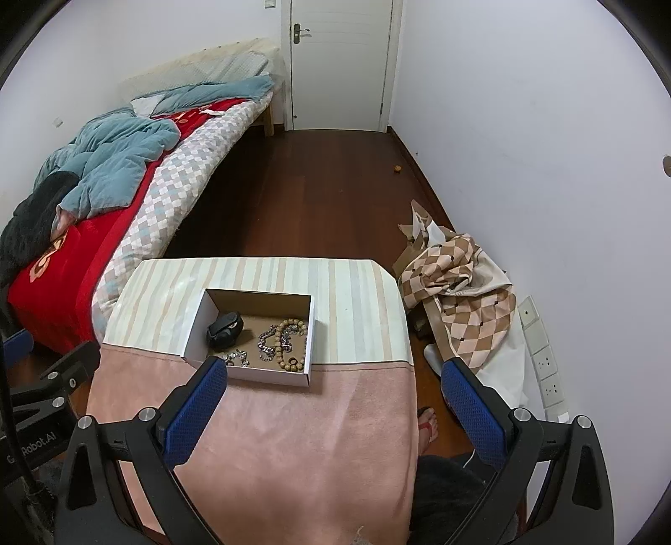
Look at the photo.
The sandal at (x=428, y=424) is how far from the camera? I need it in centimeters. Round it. Around 67 centimeters
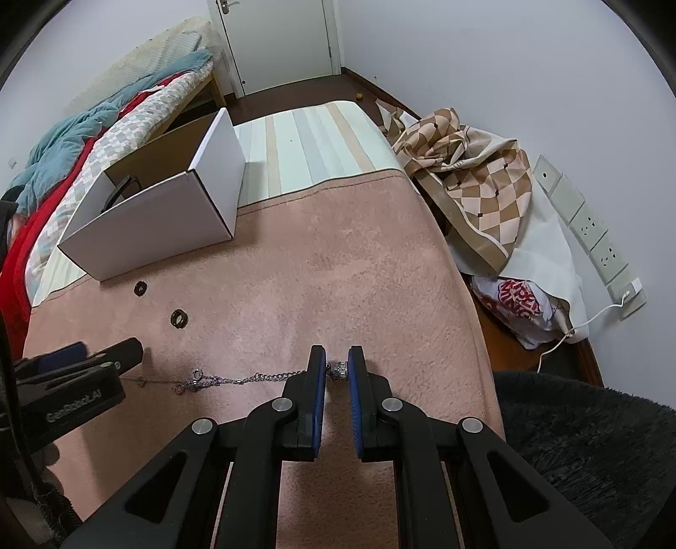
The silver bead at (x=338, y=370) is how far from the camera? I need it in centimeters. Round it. Around 13 centimeters
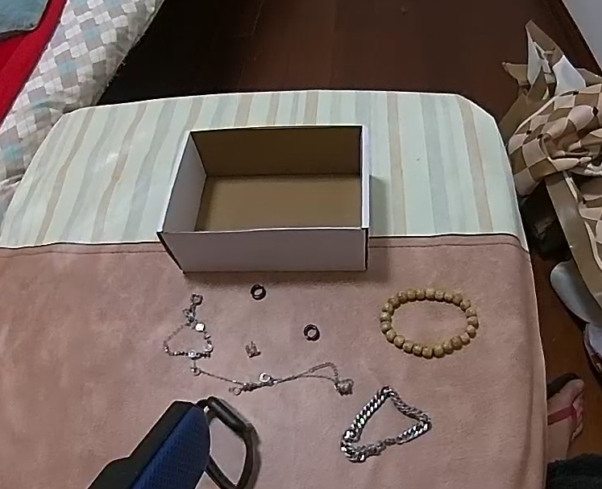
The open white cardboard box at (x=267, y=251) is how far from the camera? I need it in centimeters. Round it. Around 44 centimeters
